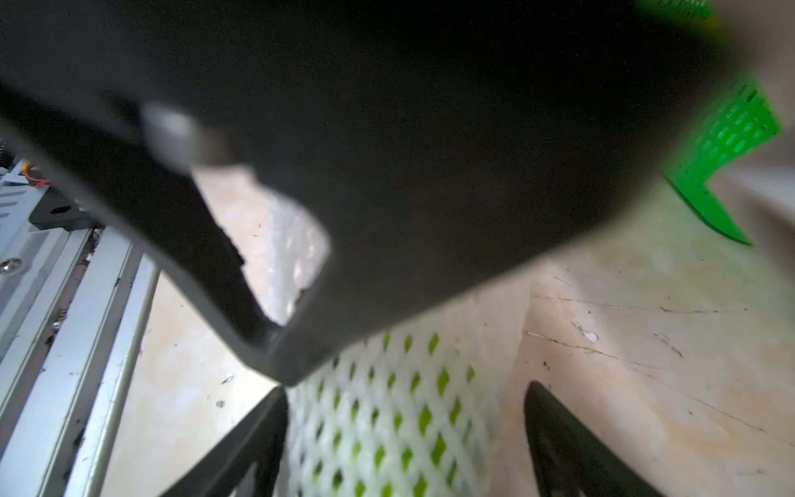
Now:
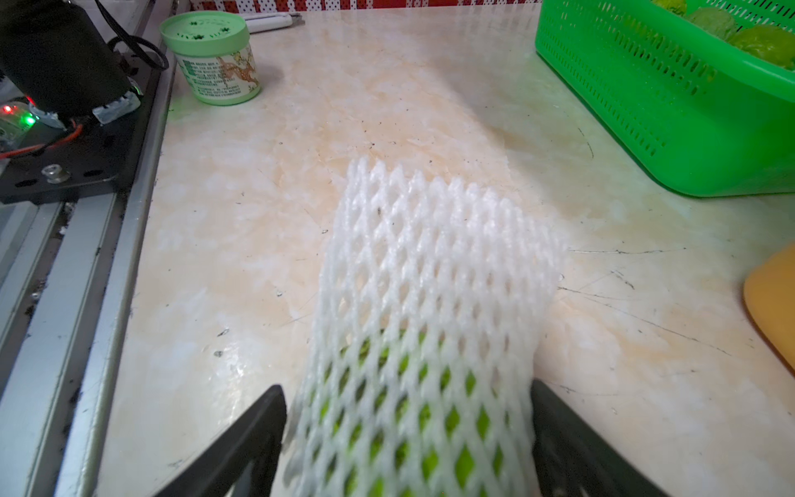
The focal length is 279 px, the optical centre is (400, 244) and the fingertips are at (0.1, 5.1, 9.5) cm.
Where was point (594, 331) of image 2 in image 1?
[633, 408]
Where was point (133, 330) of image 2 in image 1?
[140, 371]
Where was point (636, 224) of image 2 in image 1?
[685, 276]
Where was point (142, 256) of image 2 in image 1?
[157, 290]
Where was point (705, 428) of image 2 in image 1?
out of view
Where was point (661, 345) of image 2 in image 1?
[717, 433]
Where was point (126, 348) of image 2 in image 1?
[132, 390]
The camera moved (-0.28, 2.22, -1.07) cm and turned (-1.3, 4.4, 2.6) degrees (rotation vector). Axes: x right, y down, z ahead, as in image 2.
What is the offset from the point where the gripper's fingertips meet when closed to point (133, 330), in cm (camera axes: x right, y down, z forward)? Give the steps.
In image 1: (140, 371)
Lens distortion: small
Corrected for the turn = (140, 371) rotated by (1.3, -4.4, -2.6) degrees = (107, 386)
Parallax in y = 386 − 330 = 56 px
Pixels from centre = 386 − 244 = 142 px
Depth = (focal length × move down − pixels from centre × move ahead) / parallax = (279 × 2.22 − 142 × (-1.07)) / 56 = (619.38 − (-151.94)) / 56 = 771.32 / 56 = 13.8 cm
Right of the camera ≈ -13.3 cm
Down from the camera ≈ 4.0 cm
From the fingertips = (right, down, depth) − fingertips = (-13.3, 4.0, 13.8) − (0.1, 5.1, 9.5) = (-13.4, -1.1, 4.3) cm
Between the fingers? no
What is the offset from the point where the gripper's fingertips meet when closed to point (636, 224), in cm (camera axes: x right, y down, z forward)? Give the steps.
In image 1: (685, 276)
Lens distortion: small, but non-square pixels can throw off triangulation
Depth by eye ≈ 21.7 cm
Right of the camera = (x − centre x) × depth / focal length = (636 − 400) × 21.7 / 279 = 18.4 cm
Down from the camera = (y − centre y) × depth / focal length = (224 − 244) × 21.7 / 279 = -1.6 cm
From the fingertips = (right, down, depth) − fingertips = (18.4, -1.6, 21.7) − (0.1, 5.1, 9.5) = (18.3, -6.7, 12.2) cm
Between the fingers? no
